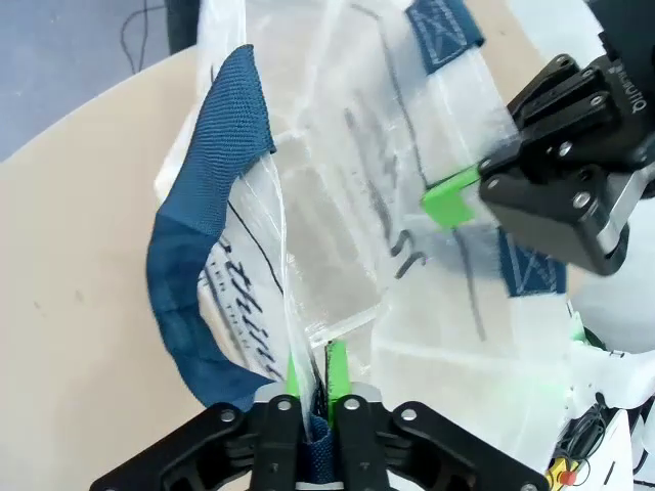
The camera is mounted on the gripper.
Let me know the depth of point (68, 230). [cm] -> 33.3
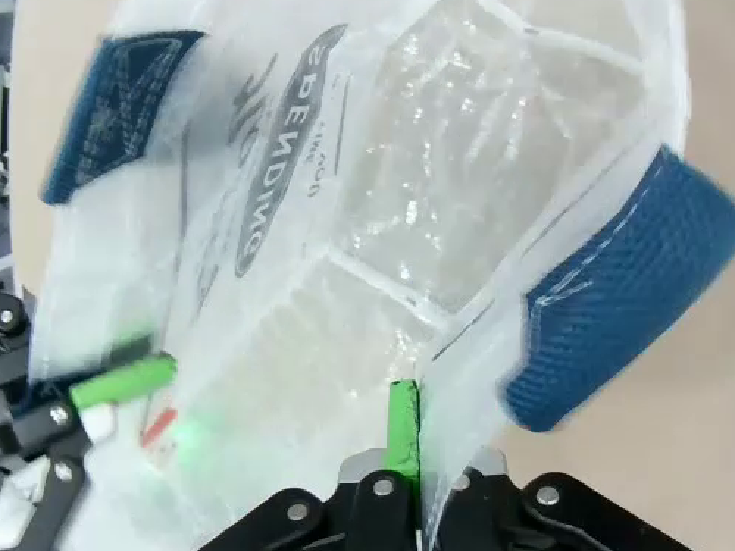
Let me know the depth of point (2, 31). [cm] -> 180.2
